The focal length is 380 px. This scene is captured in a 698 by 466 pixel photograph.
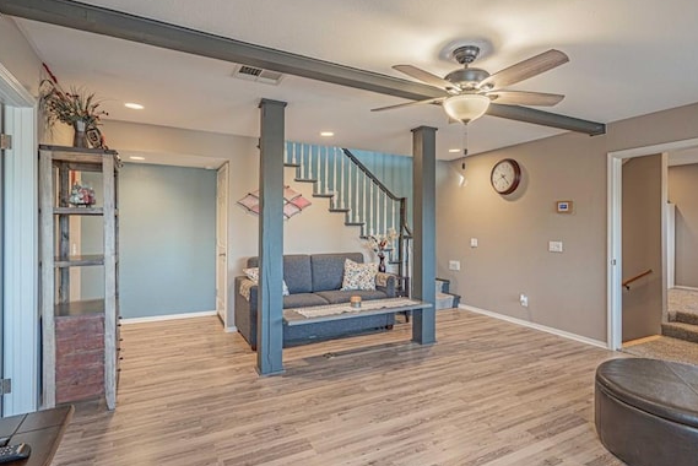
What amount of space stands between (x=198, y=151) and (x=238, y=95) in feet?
5.40

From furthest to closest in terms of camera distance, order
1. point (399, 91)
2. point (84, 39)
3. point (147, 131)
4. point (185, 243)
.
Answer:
point (185, 243) → point (147, 131) → point (399, 91) → point (84, 39)

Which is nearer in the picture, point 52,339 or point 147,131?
point 52,339

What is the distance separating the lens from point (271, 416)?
2.80 m

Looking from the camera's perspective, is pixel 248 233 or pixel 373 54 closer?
pixel 373 54

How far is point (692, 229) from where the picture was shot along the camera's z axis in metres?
6.73

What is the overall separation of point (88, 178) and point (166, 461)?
400 cm

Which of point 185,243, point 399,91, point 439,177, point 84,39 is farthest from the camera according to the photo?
point 439,177

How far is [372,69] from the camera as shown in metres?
2.85

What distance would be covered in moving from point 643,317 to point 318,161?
4896 millimetres

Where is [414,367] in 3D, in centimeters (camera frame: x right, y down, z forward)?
(64, 130, 373)

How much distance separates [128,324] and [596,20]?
5.92 meters

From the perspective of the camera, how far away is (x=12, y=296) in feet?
7.97

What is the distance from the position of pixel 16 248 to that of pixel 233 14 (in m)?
1.97

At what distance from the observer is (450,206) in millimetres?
6736

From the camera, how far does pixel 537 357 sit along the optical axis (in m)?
4.00

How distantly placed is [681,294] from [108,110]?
8607mm

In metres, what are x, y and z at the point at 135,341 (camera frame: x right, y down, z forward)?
(-2.47, 1.26, 4.55)

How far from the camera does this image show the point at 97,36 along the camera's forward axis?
95.2 inches

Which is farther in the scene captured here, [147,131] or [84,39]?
[147,131]

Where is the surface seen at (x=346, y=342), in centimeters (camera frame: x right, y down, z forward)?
(-2, 129, 454)

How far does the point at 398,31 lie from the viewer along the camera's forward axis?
89.8 inches

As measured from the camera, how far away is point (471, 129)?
4.67m
